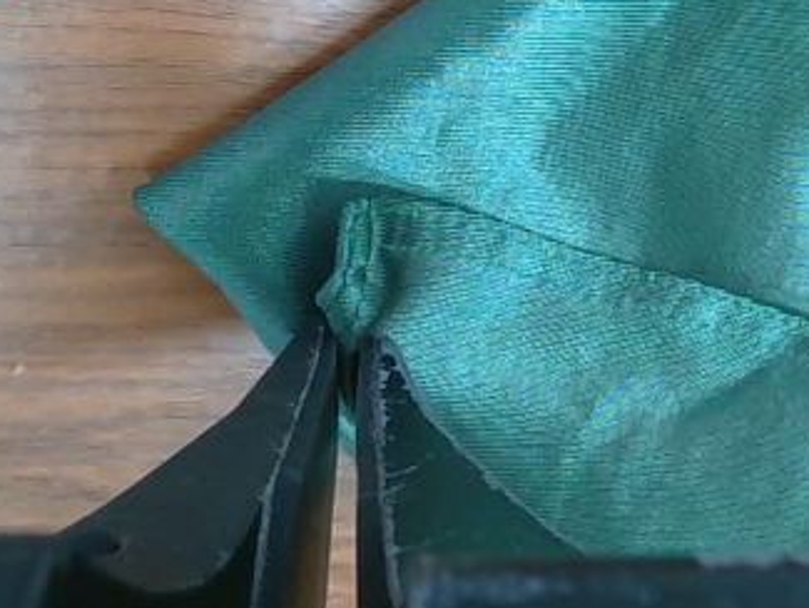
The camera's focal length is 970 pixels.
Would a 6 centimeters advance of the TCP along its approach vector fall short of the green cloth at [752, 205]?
No.
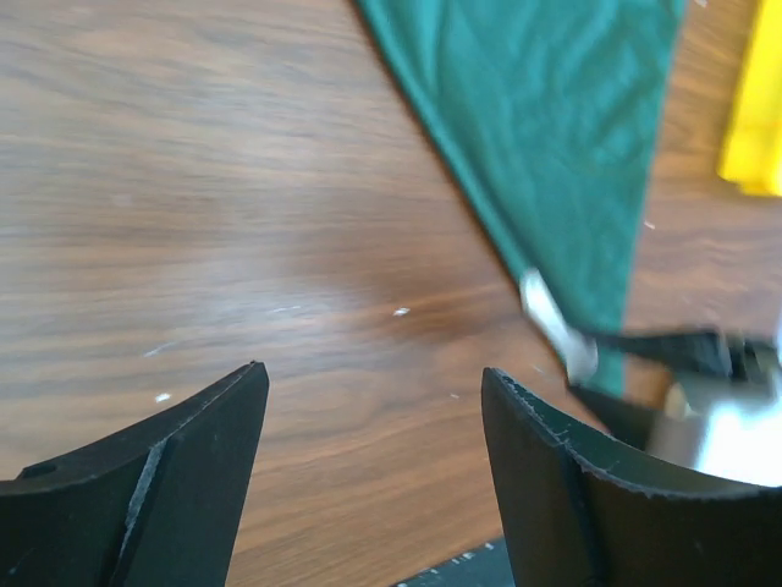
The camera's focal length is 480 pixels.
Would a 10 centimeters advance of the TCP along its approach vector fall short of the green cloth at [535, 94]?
Yes.
